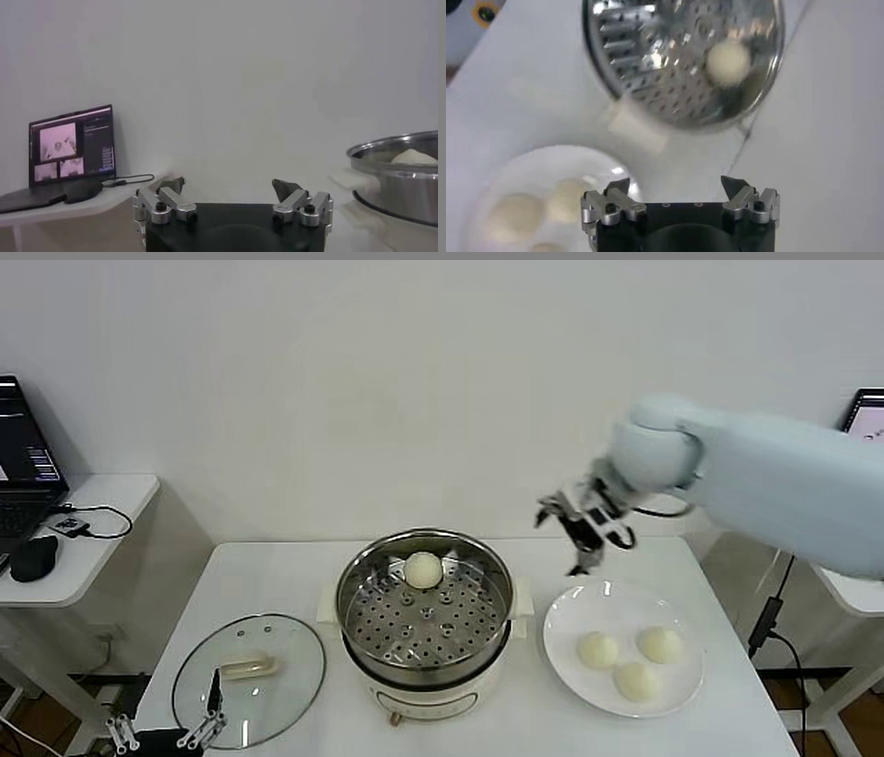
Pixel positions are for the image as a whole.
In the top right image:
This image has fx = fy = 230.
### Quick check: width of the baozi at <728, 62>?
about 7.3 cm

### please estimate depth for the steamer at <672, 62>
about 35.6 cm

